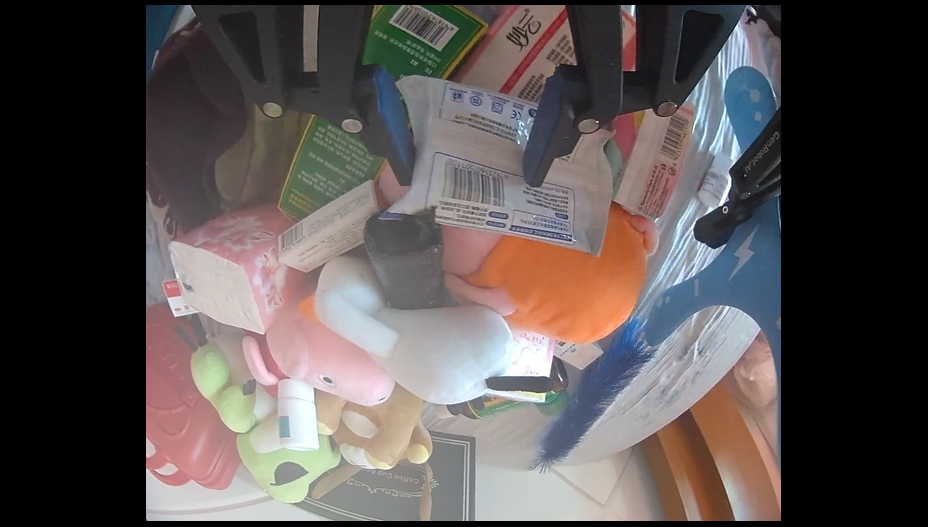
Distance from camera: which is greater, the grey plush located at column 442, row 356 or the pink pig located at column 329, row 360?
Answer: The pink pig.
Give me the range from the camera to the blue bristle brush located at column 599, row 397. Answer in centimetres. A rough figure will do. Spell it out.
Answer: Twenty-seven centimetres.
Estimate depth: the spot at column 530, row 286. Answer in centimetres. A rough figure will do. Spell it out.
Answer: Fourteen centimetres.
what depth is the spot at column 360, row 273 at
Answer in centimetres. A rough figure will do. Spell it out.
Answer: Fifteen centimetres.
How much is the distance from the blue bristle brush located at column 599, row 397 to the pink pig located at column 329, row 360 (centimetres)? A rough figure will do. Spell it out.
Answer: Twenty-eight centimetres.
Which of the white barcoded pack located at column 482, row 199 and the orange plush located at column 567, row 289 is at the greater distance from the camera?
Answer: The orange plush.
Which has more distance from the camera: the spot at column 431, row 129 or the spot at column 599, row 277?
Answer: The spot at column 599, row 277.
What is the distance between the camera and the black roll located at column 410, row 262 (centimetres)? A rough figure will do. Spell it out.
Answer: Twelve centimetres.
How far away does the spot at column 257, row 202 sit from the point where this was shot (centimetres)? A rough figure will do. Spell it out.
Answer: Sixteen centimetres.
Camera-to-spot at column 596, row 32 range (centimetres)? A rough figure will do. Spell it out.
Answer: Four centimetres.
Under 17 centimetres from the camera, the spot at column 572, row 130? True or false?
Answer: True.
